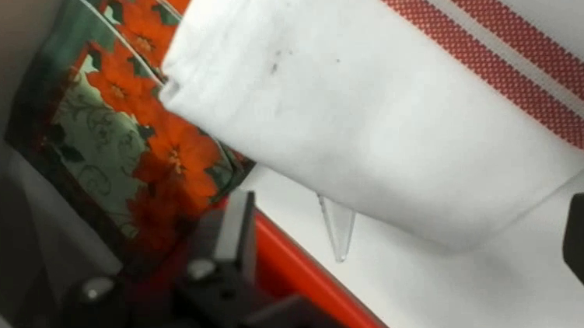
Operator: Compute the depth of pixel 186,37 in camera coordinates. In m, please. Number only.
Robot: 0.190
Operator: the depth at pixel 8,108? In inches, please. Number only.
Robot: 12.5
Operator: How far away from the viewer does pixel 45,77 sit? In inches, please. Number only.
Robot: 11.8
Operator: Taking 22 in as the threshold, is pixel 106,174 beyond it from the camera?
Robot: No
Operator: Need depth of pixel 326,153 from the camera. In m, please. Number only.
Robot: 0.209
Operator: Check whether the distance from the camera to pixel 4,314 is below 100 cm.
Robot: Yes
